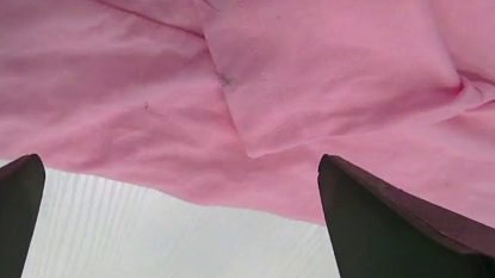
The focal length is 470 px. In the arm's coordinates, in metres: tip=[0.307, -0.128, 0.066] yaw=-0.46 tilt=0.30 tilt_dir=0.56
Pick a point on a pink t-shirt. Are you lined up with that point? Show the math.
Pink t-shirt: pixel (187, 7)
Where the gripper would land: (160, 80)
Gap right in the image ≈ 0.011 m
Gap up in the image ≈ 0.030 m
Image right, in the arm's axes = (cos(yaw), sin(yaw)) = (cos(-0.46), sin(-0.46)) = (0.896, -0.444)
Image up, in the arm's axes = (-sin(yaw), cos(yaw)) = (0.444, 0.896)
Move = gap right × image right + gap up × image up = 0.011 × (0.896, -0.444) + 0.030 × (0.444, 0.896) = (0.023, 0.022) m
New position = tip + move = (0.307, -0.128) + (0.023, 0.022) = (0.330, -0.106) m
Length of the move = √(0.023² + 0.022²) = 0.032 m
Lined up (within 0.02 m)? 0.032 ≥ 0.02, so no
